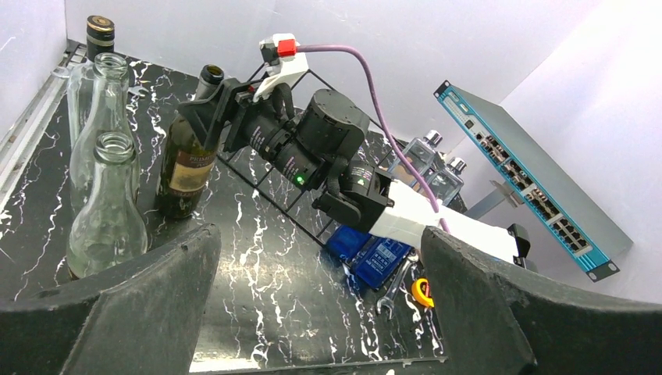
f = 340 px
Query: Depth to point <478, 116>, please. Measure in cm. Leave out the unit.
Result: 69.2
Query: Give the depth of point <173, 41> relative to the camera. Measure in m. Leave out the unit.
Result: 0.802
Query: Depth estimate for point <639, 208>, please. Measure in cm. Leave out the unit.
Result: 73.5
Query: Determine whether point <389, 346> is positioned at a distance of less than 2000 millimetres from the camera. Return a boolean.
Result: true
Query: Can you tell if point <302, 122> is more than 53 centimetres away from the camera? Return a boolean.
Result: false
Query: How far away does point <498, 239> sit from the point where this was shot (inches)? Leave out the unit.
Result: 16.6
